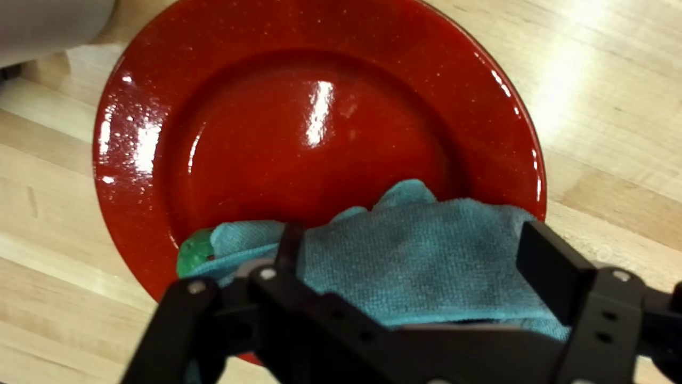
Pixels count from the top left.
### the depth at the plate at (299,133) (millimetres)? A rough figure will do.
about 225 millimetres

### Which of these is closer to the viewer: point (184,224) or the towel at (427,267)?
the towel at (427,267)

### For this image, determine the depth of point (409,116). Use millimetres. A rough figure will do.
about 211 millimetres

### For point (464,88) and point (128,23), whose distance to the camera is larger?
point (128,23)

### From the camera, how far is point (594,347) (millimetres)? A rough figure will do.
about 80 millimetres

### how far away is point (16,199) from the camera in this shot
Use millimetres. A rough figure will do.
about 284 millimetres

